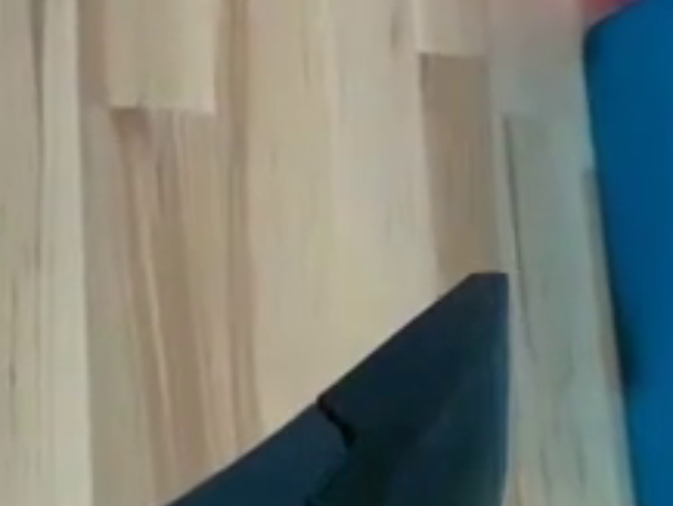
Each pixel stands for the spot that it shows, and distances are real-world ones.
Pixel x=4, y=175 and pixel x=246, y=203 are 7.4cm apart.
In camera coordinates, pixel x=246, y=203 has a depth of 34.1cm.
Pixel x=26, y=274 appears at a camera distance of 29.9cm.
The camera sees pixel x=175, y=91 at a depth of 33.1cm.
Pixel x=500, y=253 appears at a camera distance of 40.6cm.
